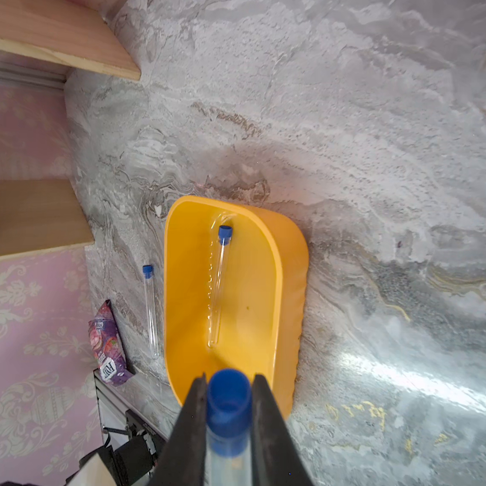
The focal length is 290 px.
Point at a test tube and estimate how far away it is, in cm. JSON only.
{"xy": [226, 231], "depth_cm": 33.4}
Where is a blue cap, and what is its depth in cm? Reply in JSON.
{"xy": [229, 416], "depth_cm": 8.3}
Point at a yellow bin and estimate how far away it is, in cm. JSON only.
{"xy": [266, 272], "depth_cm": 31.1}
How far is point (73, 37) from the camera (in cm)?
41.7
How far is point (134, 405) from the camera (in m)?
0.625
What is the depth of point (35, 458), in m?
0.718
